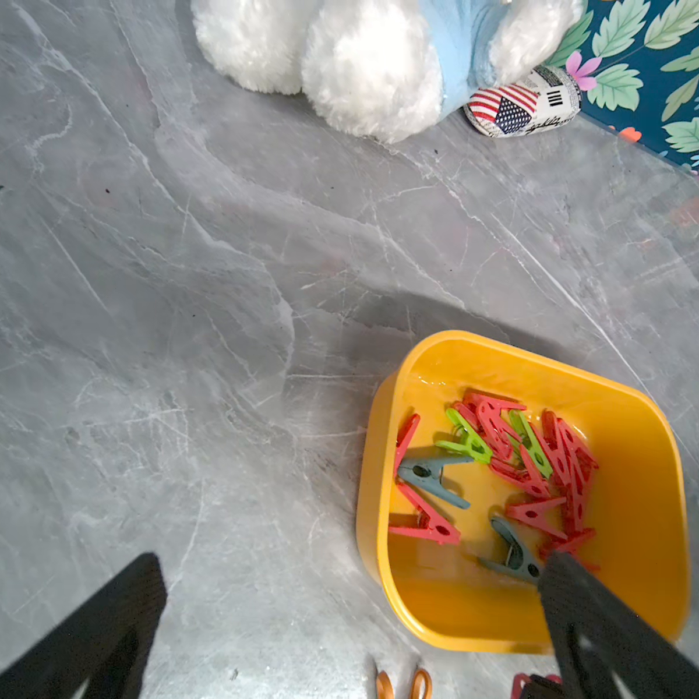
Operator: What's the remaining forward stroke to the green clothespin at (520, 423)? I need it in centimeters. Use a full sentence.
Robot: The remaining forward travel before the fingers are even with the green clothespin at (520, 423) is 19.7 centimeters.
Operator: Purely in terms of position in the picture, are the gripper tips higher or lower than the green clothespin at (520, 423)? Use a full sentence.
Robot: The gripper tips are lower in the picture.
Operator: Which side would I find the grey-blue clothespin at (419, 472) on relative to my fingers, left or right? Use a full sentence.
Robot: Compared with the jaws, the grey-blue clothespin at (419, 472) is off to the right.
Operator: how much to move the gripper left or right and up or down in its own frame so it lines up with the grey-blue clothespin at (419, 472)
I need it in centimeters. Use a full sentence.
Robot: The alignment correction needed for the grey-blue clothespin at (419, 472) in the gripper's frame is 4.2 centimeters to the right and 10.9 centimeters down.
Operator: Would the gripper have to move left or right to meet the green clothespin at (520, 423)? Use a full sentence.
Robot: Measured against the claw, the green clothespin at (520, 423) lies right.
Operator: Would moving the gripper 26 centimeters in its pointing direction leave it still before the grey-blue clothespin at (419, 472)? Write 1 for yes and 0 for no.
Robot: 0
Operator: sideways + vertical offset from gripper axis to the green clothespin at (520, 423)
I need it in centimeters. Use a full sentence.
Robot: The alignment correction needed for the green clothespin at (520, 423) in the gripper's frame is 13.0 centimeters to the right and 10.5 centimeters down.
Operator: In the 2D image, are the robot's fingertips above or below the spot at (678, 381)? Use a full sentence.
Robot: The robot's fingertips appear below the spot at (678, 381) in the 2D image.
